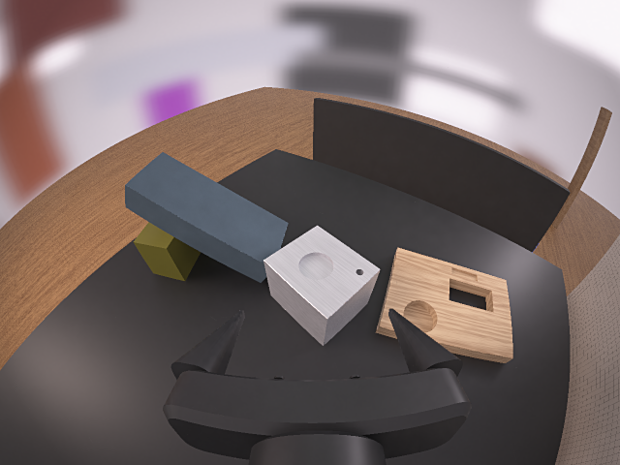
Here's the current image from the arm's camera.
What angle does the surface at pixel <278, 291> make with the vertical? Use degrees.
roughly 0°
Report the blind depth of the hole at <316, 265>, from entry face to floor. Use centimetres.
roughly 0.4 cm
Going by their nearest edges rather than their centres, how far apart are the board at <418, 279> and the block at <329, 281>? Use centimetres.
roughly 2.0 cm
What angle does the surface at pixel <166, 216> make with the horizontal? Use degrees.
roughly 89°
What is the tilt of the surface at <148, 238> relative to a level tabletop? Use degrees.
roughly 0°
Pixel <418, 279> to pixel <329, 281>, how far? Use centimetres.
roughly 14.3 cm
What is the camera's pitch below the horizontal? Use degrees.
roughly 44°
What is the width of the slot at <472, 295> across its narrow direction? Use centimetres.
roughly 3.9 cm
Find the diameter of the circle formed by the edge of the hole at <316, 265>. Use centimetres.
roughly 3.7 cm
